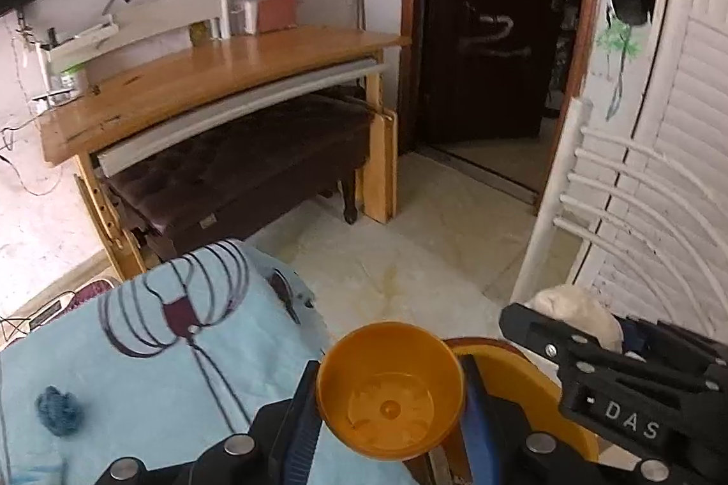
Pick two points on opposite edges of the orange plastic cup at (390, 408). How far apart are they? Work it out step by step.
Physical size ≈ 4.0 cm
Edge pixels: (390, 321), (390, 460)
Apparent size = 460 − 321 = 139 px
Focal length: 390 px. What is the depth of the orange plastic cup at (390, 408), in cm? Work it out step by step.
Distance from the camera = focal length × physical size ÷ apparent size = 390 × 4.0 ÷ 139 = 11.2 cm
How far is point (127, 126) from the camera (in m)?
0.661
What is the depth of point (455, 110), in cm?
197.4
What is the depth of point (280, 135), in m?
1.115
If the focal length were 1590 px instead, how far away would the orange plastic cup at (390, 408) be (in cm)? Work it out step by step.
Distance from the camera = focal length × physical size ÷ apparent size = 1590 × 4.0 ÷ 139 = 45.8 cm
